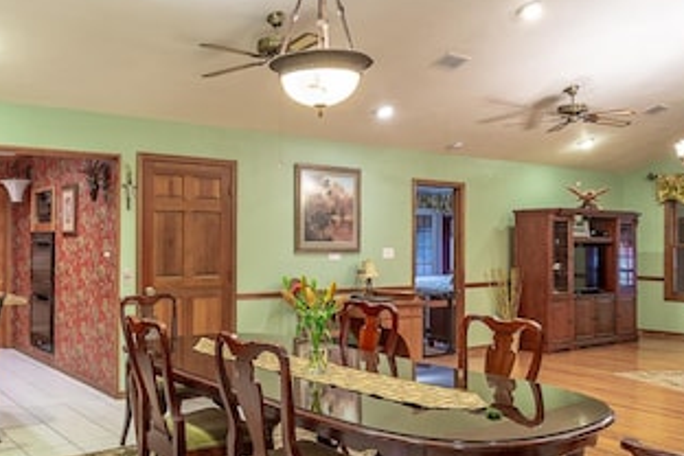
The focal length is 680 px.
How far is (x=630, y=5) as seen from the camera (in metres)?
5.55

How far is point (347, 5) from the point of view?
4.48 meters

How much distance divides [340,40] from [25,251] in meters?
4.75

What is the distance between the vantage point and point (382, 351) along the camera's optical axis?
4.01m

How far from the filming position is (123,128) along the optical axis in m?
5.44

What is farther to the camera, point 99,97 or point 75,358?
point 75,358

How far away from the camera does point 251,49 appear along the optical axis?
15.3ft

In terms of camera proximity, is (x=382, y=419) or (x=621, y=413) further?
(x=621, y=413)

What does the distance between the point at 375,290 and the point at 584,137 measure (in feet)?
11.2

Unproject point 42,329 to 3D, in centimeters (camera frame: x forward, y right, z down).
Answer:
(698, -328, 112)

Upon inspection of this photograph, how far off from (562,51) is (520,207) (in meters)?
3.48

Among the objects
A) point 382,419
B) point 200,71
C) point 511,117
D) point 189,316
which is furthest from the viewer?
point 511,117

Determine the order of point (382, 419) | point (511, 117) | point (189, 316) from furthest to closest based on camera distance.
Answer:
point (511, 117)
point (189, 316)
point (382, 419)

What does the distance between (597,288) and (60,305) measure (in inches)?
271

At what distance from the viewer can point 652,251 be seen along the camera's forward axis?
10.7 meters

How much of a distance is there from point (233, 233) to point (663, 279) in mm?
7074

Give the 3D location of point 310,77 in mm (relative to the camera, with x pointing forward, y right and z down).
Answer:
(2631, -135, -575)

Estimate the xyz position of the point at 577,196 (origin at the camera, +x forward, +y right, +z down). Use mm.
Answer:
(9669, 3022, -412)

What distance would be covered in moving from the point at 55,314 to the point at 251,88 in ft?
10.5

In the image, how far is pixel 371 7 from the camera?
15.0 ft

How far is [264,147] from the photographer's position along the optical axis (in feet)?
21.1

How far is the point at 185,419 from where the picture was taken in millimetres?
3114

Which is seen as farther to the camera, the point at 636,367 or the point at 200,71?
the point at 636,367
